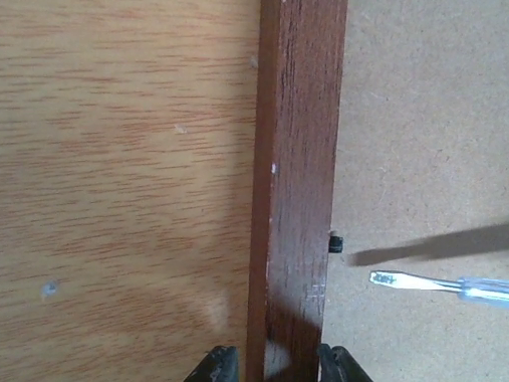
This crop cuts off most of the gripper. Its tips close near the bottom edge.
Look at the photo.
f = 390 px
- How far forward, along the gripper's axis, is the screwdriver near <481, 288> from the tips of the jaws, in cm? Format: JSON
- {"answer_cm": 2.7}
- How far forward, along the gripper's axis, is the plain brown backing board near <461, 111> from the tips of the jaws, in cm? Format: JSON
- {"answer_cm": 4.0}
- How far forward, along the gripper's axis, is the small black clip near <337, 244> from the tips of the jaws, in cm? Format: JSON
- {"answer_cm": 1.9}
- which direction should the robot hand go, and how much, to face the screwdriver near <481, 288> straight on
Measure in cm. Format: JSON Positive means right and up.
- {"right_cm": 6.0, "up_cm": 0.5}
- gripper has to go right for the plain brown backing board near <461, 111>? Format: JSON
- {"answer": true}
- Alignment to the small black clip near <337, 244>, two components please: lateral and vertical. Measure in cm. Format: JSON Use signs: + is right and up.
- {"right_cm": 1.5, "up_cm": 2.4}
